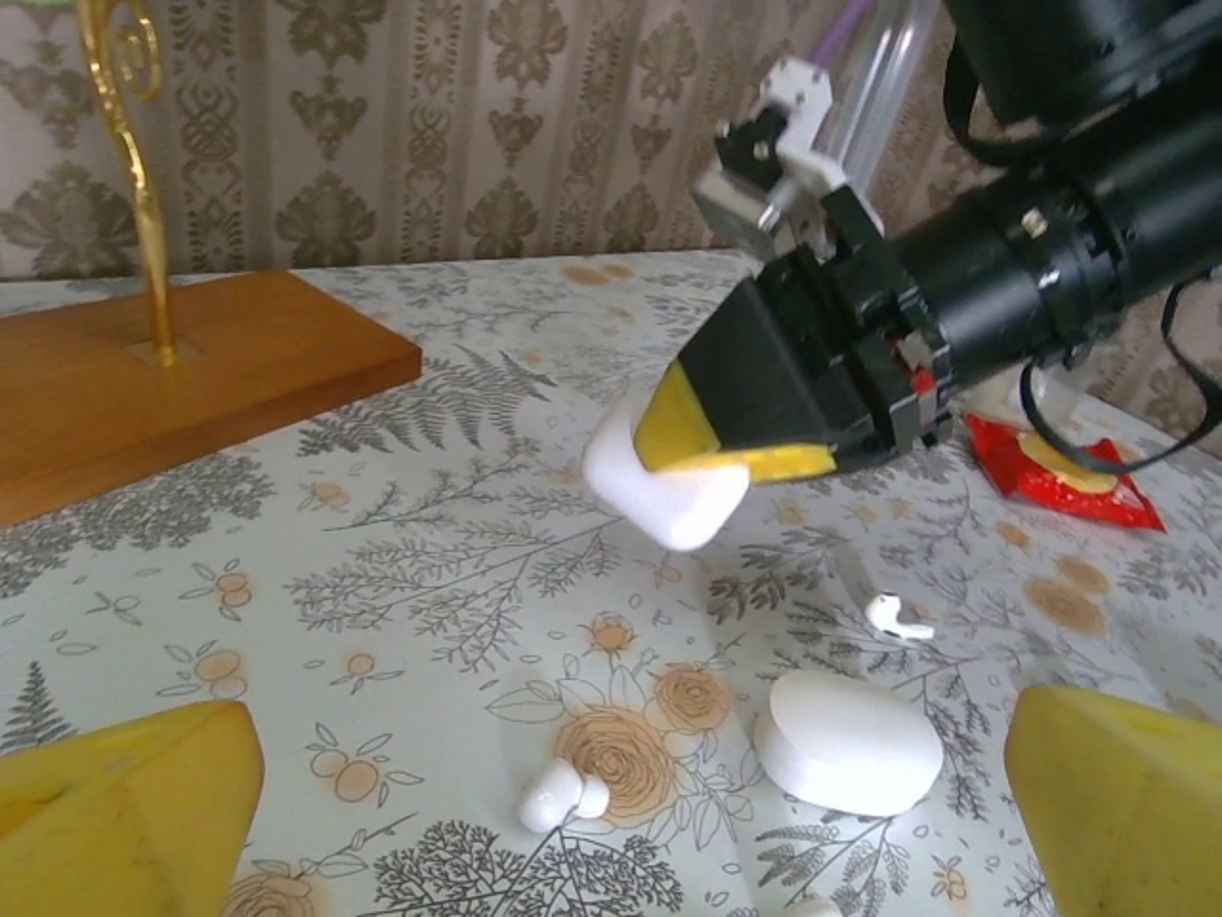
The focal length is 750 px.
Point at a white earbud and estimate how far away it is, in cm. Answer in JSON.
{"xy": [562, 793], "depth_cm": 21.1}
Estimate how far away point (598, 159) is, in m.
0.622
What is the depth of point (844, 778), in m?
0.227
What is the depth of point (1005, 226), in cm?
21.8
